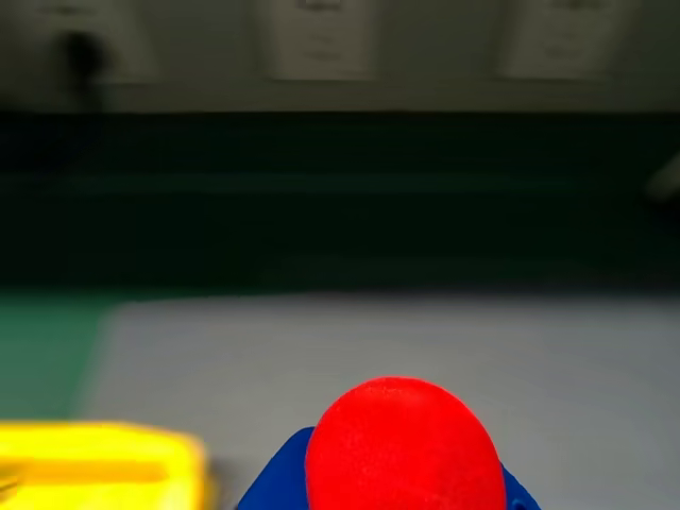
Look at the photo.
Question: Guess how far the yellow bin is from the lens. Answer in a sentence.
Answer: Measured from the camera, the yellow bin is 0.160 metres away.

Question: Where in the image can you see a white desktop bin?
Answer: This image doesn't seem to have a white desktop bin in it.

